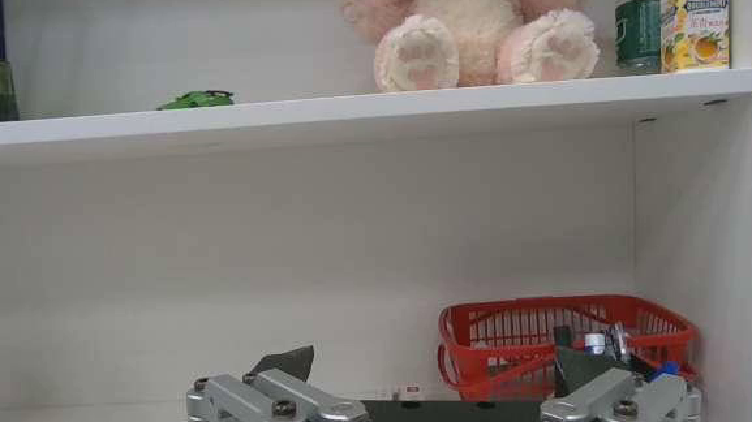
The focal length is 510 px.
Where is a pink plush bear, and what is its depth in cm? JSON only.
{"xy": [467, 14], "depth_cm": 47.7}
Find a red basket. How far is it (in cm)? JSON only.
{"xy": [499, 352], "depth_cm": 47.7}
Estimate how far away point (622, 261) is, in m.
0.65
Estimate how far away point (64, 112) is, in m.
0.65
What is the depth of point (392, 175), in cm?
64.2
